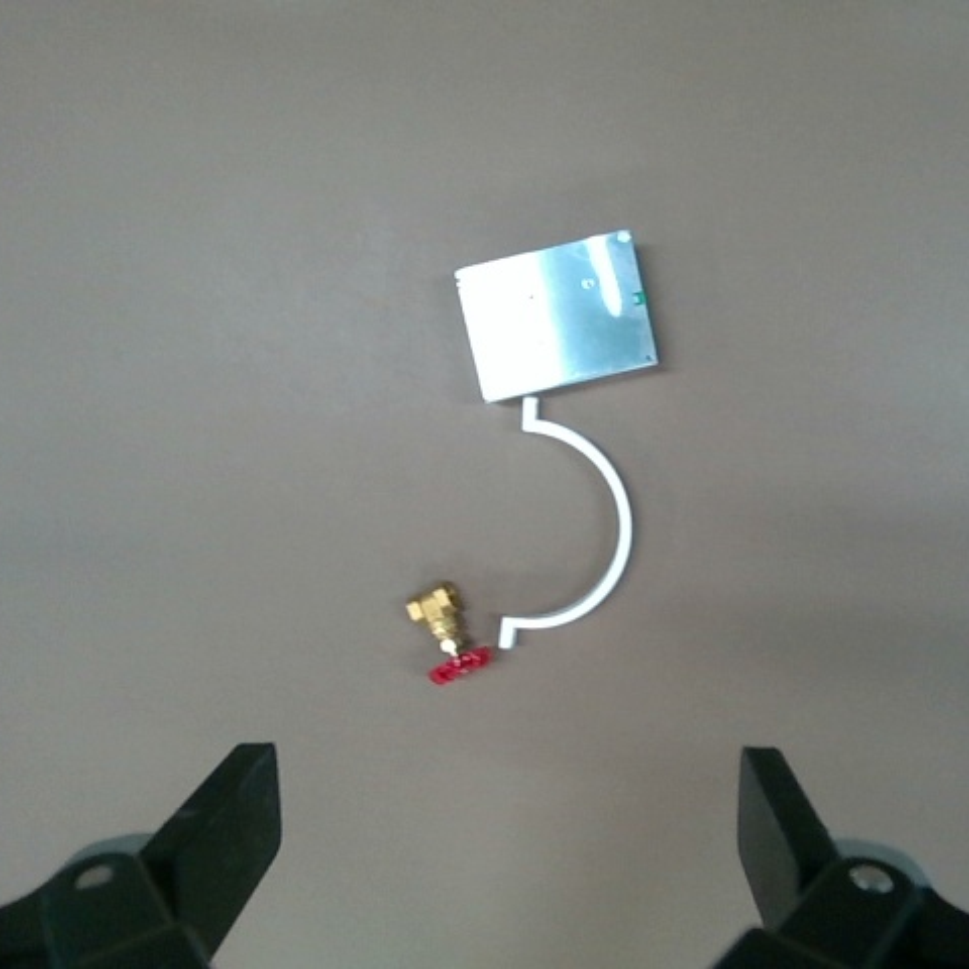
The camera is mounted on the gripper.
Lining up with the silver plate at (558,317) — what's the left/right and up/down move for the gripper? Answer: right 0.4 inches and up 6.1 inches
Give the along-axis distance from the fingertip plane to the silver plate. Answer: 16.6 inches
